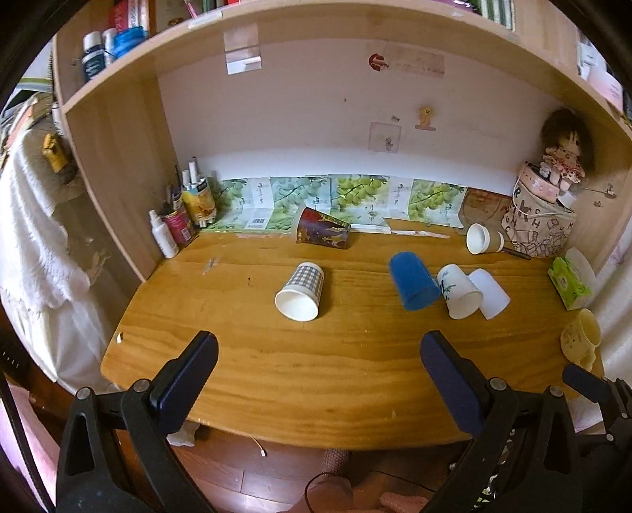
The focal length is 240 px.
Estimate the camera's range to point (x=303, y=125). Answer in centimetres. 48.5 cm
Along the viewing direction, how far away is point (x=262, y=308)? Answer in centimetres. 42.7 cm
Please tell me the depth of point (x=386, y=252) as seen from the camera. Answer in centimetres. 51.4 cm
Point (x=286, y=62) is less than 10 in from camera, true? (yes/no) no
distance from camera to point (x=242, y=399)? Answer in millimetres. 309 mm
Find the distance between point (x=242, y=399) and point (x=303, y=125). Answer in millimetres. 547 mm
